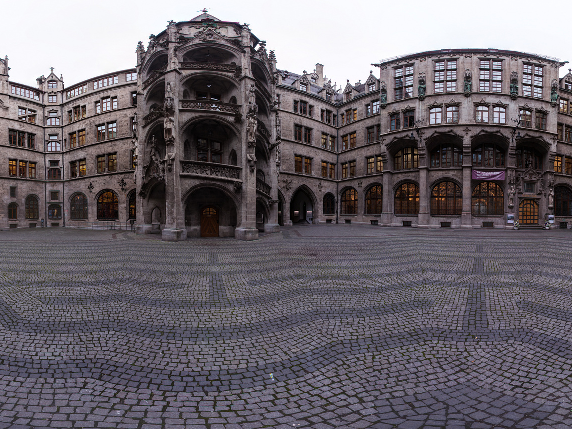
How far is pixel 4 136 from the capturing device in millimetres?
49842

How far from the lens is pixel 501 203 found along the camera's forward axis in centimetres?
3719

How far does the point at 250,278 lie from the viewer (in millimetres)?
11542

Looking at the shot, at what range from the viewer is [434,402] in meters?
4.20

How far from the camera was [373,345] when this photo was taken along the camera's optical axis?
19.1 ft

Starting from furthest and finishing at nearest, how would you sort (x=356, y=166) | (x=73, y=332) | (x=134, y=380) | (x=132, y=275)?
(x=356, y=166) > (x=132, y=275) > (x=73, y=332) > (x=134, y=380)

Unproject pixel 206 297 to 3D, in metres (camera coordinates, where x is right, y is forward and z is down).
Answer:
(-1.54, 9.40, 1.72)

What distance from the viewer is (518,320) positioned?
6493 mm

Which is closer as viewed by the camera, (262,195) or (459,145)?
(262,195)

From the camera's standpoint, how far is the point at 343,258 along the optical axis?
15.2 metres

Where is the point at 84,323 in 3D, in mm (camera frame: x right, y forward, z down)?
(-3172, 7824, 1789)

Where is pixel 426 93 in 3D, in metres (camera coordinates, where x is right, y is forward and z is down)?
(13.66, 39.37, -11.77)

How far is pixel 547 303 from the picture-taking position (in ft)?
24.4

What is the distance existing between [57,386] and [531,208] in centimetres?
4124

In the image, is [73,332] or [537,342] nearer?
[537,342]

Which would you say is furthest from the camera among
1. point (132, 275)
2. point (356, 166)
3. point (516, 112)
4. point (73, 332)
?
point (356, 166)

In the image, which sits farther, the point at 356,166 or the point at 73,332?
the point at 356,166

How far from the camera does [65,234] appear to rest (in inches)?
1456

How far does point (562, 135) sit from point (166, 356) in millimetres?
45343

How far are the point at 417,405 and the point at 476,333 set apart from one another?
2404mm

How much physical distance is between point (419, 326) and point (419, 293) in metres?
2.37

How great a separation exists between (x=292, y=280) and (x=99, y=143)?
40.6 metres

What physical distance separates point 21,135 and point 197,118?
3089 cm
